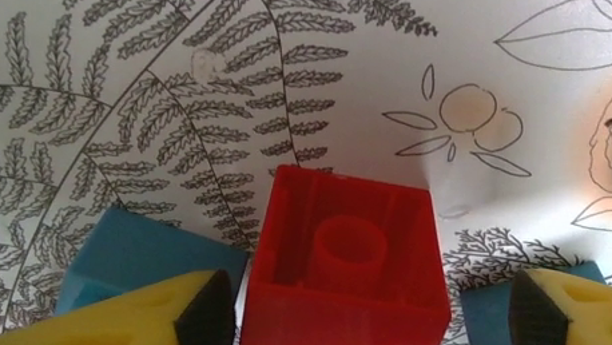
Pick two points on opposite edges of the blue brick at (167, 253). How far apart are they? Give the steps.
Actual size ≈ 3.2 cm
Endpoints: (72, 261), (234, 248)
Size in the image = sqrt((234 - 72)^2 + (261 - 248)^2) = 163 px
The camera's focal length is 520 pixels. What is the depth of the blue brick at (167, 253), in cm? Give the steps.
Distance from the camera = focal length * actual size / size in the image = 520 * 3.2 / 163 = 10.2 cm
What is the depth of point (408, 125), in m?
0.10
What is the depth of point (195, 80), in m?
0.10
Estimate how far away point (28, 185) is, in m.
0.11
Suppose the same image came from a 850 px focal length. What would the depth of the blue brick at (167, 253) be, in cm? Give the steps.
Distance from the camera = focal length * actual size / size in the image = 850 * 3.2 / 163 = 16.7 cm
